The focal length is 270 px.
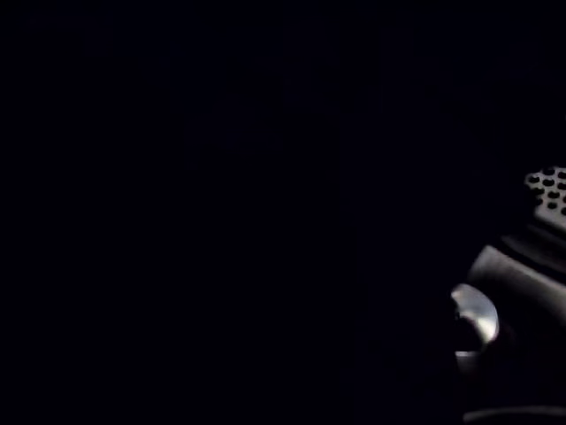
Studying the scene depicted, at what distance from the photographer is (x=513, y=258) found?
0.08 m

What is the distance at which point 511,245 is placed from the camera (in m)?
0.08

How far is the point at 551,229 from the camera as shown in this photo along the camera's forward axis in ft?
0.47

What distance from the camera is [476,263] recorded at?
0.265 ft
